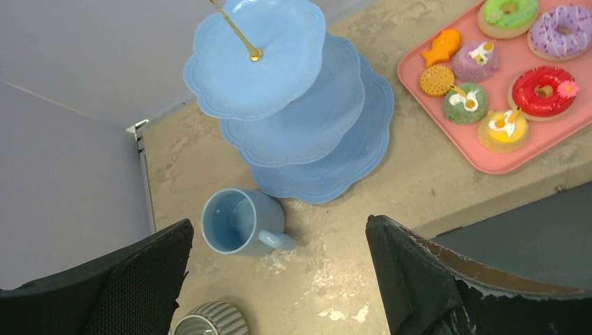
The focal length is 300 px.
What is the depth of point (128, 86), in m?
0.560
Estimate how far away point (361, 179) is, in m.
0.447
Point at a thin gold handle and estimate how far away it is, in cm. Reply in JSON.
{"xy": [255, 52], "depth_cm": 30.3}
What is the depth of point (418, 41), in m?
0.463
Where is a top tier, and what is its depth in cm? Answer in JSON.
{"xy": [243, 88], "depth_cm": 30.4}
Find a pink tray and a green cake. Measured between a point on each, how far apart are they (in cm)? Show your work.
Pink tray: pixel (549, 132), depth ≈ 37.0 cm
Green cake: pixel (465, 108), depth ≈ 38.5 cm
Gap in the image plane ≈ 10.4 cm
Depth gap = 38.5 - 37.0 = 1.5 cm
Distance = sqrt(gap in the image plane^2 + depth gap^2) = sqrt(10.4^2 + 1.5^2) = 10.5 cm
